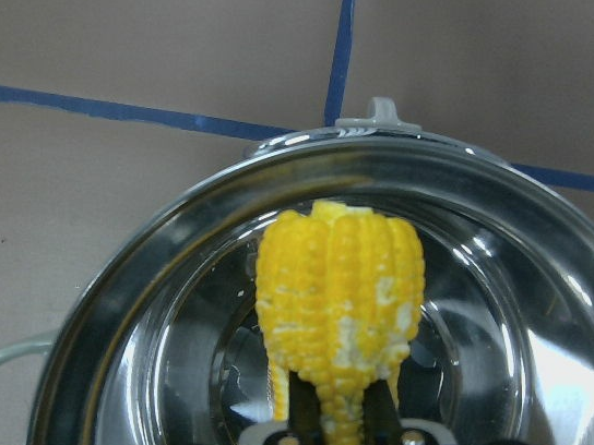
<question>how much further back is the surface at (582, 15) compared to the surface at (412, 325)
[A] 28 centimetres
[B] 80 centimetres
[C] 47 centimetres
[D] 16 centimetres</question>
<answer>D</answer>
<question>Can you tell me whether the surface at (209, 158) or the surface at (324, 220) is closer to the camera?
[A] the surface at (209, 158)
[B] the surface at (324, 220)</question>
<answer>B</answer>
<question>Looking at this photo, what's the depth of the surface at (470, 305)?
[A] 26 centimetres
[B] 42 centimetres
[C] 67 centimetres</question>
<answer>A</answer>
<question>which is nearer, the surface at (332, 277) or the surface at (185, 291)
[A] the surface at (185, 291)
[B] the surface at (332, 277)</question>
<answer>B</answer>
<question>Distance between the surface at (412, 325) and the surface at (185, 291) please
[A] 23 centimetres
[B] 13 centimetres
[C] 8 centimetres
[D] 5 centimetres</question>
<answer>B</answer>
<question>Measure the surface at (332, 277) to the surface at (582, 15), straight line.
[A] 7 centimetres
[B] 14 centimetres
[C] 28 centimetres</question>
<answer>C</answer>
